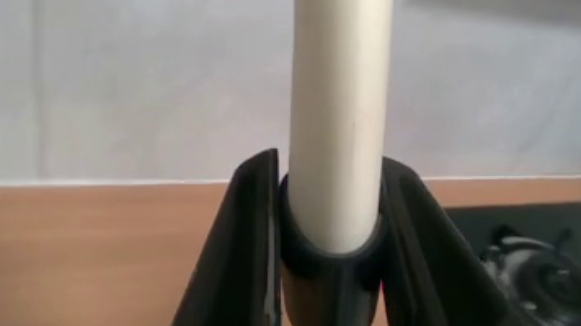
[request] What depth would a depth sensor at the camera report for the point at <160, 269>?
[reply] ~21.8 inches
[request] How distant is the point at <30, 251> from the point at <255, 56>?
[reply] ~12.4 inches
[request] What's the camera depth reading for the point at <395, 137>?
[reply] ~30.8 inches
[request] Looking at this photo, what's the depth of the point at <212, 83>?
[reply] ~24.5 inches
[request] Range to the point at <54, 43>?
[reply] ~20.8 inches
